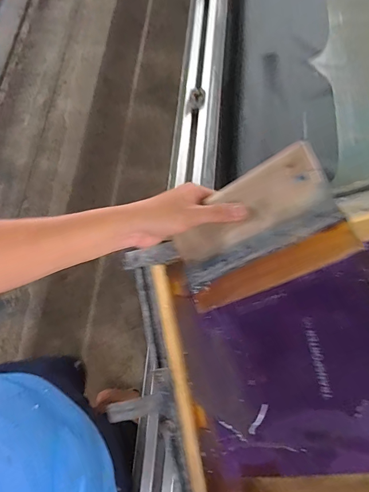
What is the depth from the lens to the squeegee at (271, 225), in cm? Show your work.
Edges: (184, 271), (333, 195)
True size parallel to the image plane ≈ 18.6 cm
Apparent size = √((333 − 184)² + (271 − 195)²) = 167 px
Focal length ≈ 350 px
Depth = focal length × true size ÷ apparent size = 350 × 18.6 ÷ 167 = 39.0 cm
